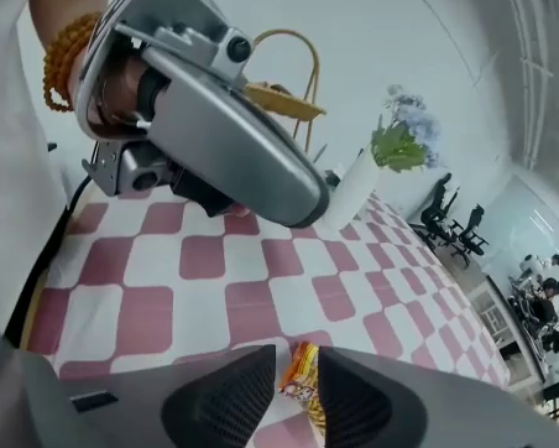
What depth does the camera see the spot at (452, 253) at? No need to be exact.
About 254 cm
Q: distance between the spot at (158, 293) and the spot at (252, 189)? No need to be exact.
About 21 cm
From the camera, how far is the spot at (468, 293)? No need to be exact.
About 177 cm
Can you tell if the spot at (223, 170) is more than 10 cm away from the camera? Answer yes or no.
No
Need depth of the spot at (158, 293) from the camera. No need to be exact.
About 20 cm
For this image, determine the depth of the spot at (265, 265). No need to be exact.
About 29 cm
